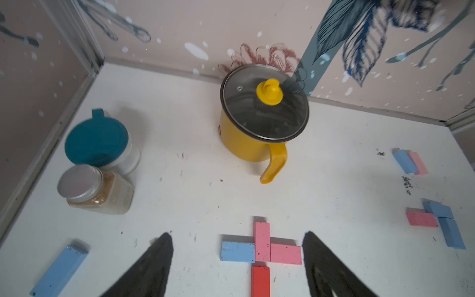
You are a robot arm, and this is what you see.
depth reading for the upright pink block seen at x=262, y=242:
30.6 centimeters
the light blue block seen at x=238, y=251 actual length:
6.1 centimeters
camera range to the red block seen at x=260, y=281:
28.0 centimeters
